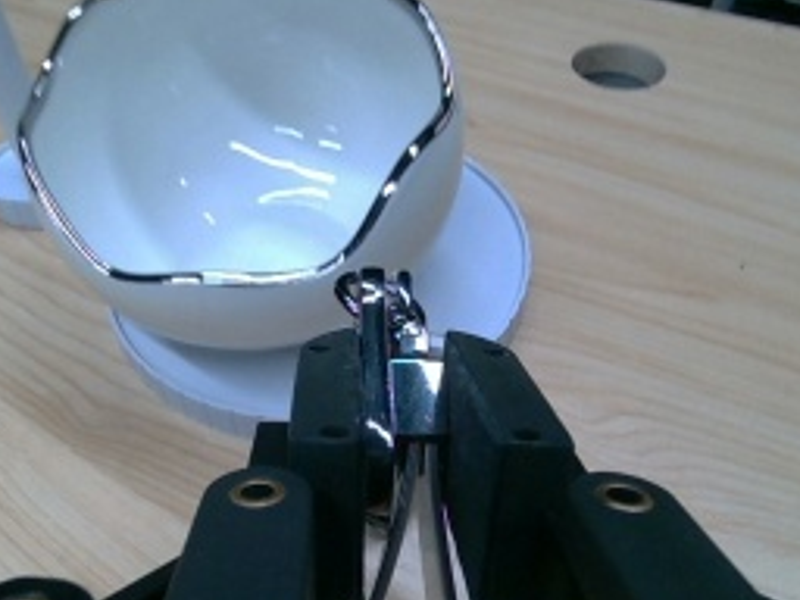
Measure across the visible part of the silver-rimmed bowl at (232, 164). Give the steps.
Physical size ≈ 12.8 cm
Edges: (23, 170), (460, 170)
Size in pixels = 460 - 23 = 437 px
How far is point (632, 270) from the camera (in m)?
0.273
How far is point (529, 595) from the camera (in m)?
0.077
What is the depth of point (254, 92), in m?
0.261
